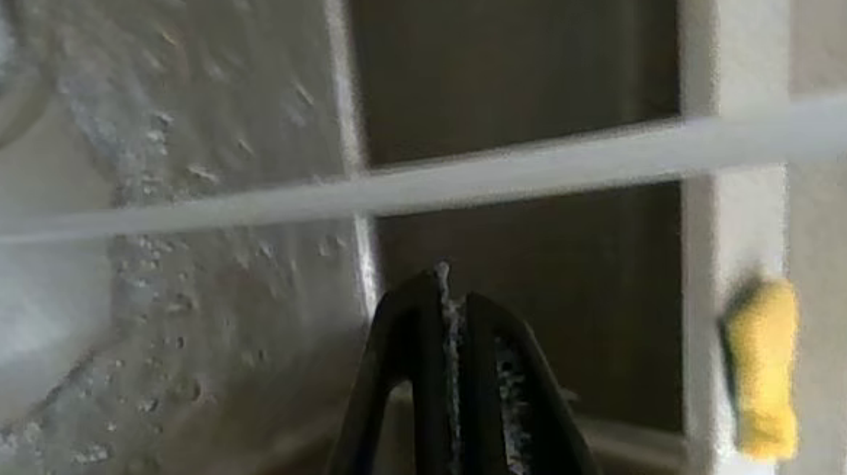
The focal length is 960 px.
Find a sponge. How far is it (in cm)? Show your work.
Pixel: (760, 368)
Endpoints: (761, 283), (761, 459)
Span in pixels = 459 − 283 = 176 px
Physical span ≈ 9.8 cm
Distance from the camera = focal length × physical span / span in pixels = 960 × 9.8 / 176 = 53.5 cm
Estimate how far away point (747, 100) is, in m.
0.483
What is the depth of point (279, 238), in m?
0.574
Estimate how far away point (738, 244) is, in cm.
50.3
